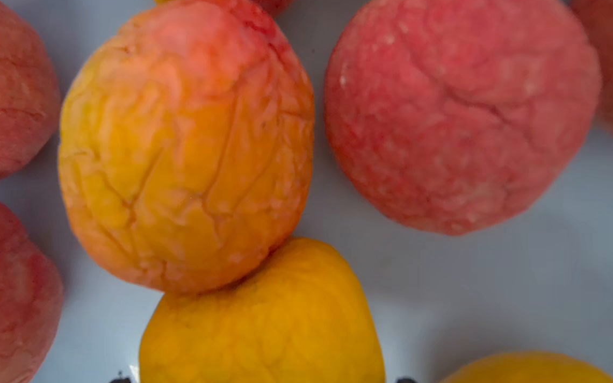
* **est. distance the surface at x=225, y=166 to the surface at x=131, y=345:** 9.9 cm
* **farther target (the surface at x=518, y=288, the surface at x=516, y=180):** the surface at x=518, y=288
* **depth of the surface at x=154, y=344:** 8.2 cm
* **depth to the surface at x=88, y=218:** 6.8 cm
* **the surface at x=516, y=180 to the surface at x=88, y=218 straight line:** 8.5 cm
* **the surface at x=225, y=166 depth (from camera):** 6.6 cm
* **the surface at x=434, y=312 observed depth:** 12.3 cm
